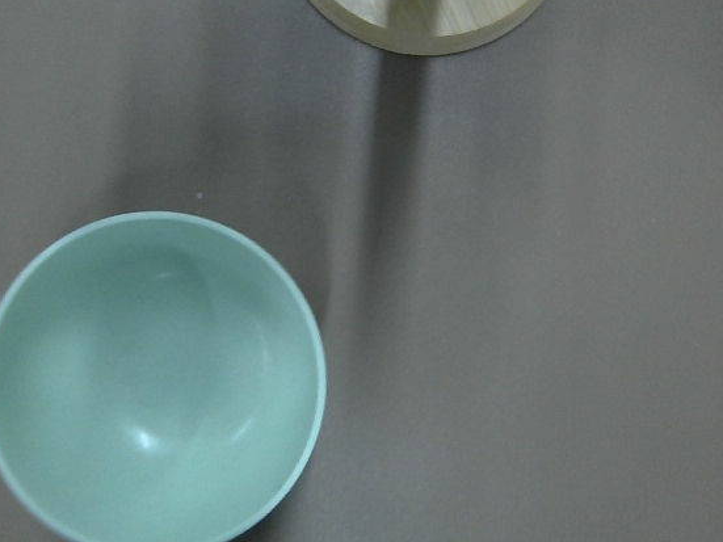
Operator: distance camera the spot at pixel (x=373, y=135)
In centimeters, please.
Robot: Its depth is about 30 cm.
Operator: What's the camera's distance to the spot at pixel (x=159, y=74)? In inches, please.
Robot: The spot at pixel (x=159, y=74) sits about 12 in away.
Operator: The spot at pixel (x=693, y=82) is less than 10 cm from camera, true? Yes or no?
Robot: No.
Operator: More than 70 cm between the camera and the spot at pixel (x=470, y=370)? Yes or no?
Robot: No.
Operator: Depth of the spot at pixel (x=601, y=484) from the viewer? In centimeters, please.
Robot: 30 cm, roughly.
